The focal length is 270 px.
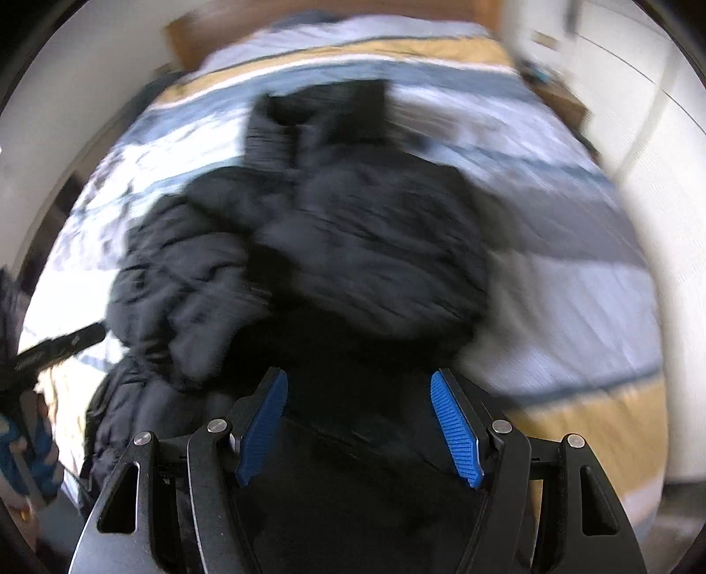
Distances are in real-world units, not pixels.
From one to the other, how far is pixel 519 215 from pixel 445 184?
6.11 inches

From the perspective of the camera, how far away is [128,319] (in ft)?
0.78

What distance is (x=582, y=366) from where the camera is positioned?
0.26m

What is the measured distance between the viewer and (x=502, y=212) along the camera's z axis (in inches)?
13.85

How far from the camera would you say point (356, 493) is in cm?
17.9

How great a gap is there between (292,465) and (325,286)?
16.1 centimetres

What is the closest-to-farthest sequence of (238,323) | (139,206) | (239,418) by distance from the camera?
(239,418)
(238,323)
(139,206)

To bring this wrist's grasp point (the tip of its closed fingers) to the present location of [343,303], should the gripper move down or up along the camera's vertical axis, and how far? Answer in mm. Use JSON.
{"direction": "up", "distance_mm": 34}

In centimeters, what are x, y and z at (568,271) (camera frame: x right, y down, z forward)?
(30.5, -4.2, 31.2)

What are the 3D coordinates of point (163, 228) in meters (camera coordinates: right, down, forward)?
(-0.270, -0.098, 0.290)

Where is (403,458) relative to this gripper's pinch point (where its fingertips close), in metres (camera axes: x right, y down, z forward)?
(0.032, 0.087, 0.055)

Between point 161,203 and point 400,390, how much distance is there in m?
0.42

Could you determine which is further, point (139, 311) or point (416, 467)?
point (139, 311)

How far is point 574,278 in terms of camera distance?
308 millimetres

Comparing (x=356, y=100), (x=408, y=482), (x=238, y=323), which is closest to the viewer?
(x=408, y=482)

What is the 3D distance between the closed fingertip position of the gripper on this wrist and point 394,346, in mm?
111

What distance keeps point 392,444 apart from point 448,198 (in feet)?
0.83

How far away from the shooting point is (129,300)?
9.63 inches

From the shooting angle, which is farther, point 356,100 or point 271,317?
point 356,100

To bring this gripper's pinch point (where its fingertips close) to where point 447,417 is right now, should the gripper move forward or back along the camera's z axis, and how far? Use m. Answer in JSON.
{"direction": "back", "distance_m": 0.037}

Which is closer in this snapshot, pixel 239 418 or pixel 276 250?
pixel 239 418

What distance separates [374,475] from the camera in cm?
18.7

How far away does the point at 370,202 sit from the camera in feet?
0.89

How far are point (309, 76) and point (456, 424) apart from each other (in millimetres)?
988

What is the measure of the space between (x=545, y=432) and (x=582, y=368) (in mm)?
102

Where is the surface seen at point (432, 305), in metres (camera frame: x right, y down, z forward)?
(0.061, 0.005, 0.224)

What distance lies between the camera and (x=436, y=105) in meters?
0.51
